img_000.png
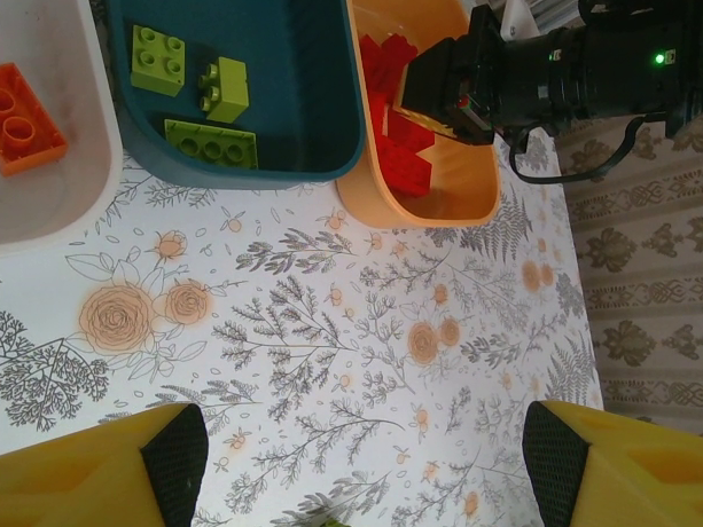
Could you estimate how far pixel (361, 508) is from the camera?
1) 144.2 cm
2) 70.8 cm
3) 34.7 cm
3
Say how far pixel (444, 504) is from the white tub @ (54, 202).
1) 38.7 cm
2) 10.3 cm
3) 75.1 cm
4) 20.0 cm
1
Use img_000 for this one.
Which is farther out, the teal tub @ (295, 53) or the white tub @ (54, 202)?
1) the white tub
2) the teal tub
2
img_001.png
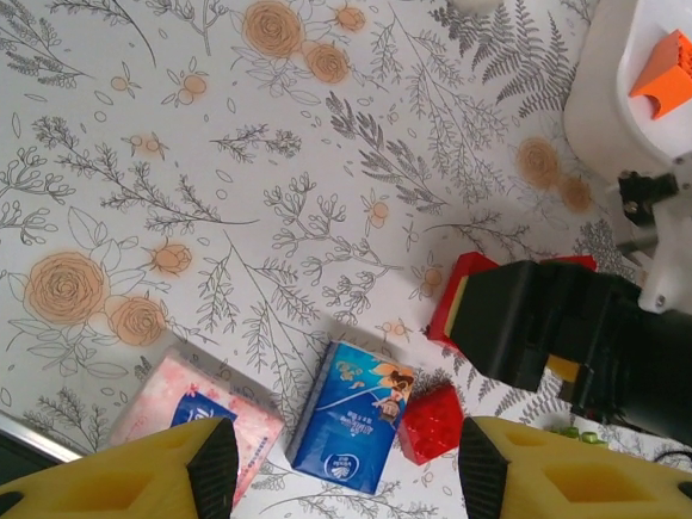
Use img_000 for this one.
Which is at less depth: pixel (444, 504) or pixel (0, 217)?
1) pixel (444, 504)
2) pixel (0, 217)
2
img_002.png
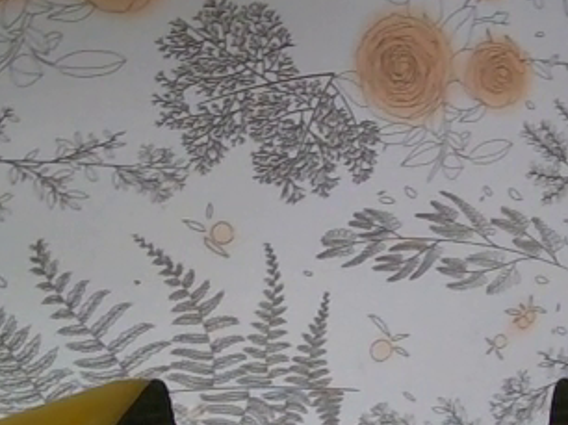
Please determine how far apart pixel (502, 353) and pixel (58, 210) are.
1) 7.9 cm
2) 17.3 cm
2
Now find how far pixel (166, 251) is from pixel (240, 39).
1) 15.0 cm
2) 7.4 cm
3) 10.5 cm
2
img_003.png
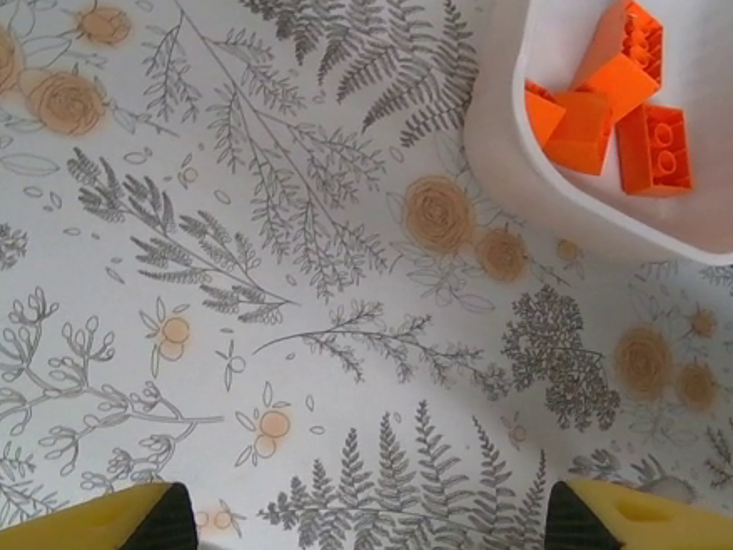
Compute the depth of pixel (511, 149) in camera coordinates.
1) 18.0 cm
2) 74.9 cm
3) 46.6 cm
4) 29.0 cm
4
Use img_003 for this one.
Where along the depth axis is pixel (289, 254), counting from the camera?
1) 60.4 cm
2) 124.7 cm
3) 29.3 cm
3
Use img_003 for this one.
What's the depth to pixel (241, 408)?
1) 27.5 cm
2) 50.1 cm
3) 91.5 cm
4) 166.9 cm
1
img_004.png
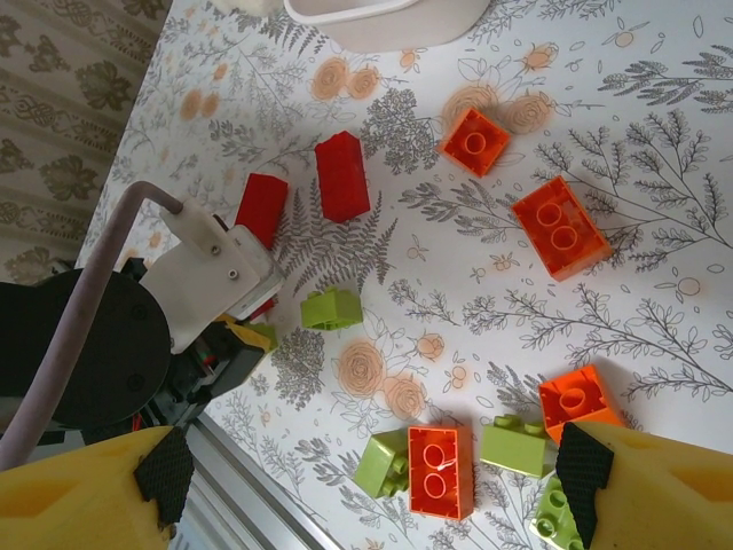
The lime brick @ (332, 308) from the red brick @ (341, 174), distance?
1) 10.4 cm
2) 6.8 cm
1
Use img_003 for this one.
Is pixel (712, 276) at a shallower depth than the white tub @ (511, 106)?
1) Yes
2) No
2
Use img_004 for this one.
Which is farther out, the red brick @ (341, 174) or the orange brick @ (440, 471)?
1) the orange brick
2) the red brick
2
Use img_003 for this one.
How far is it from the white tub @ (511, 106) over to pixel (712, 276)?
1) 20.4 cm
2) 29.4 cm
1
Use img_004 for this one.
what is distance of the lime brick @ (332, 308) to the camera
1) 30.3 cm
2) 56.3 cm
1
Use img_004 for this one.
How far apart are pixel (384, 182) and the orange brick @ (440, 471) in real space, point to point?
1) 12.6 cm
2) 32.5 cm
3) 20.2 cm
3
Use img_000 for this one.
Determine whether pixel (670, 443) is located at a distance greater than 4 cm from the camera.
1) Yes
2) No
1
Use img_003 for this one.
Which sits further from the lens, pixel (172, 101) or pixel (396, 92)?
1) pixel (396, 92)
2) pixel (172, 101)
1
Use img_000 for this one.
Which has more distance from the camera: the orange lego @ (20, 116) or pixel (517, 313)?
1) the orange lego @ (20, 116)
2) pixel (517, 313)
2
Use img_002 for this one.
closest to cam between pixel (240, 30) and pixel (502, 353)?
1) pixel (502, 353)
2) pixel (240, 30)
2
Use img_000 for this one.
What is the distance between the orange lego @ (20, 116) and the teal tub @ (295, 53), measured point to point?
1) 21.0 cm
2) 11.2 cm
1
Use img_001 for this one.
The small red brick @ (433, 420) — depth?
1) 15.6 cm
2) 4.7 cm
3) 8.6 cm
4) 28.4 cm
4
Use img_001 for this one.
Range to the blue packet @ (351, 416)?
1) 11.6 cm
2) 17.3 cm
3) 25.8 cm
3
